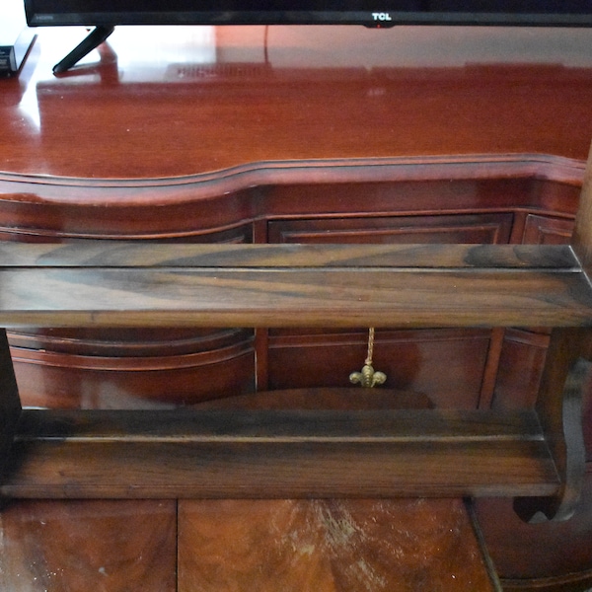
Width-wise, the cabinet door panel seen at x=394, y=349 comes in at 25cm.
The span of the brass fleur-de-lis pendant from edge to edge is 3cm.
